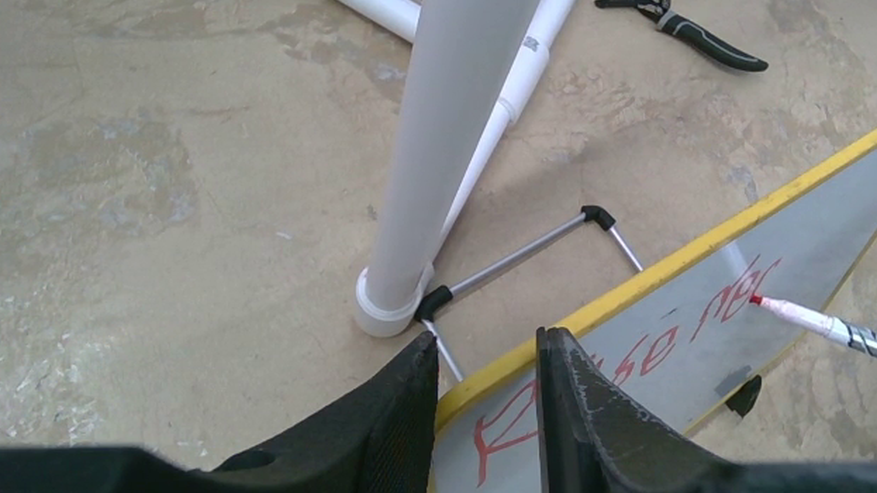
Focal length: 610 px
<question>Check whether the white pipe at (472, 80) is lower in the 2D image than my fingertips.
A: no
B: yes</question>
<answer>A</answer>
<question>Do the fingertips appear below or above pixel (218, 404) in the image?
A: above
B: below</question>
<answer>A</answer>
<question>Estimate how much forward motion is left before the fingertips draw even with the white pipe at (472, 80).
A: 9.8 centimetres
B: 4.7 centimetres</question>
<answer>B</answer>
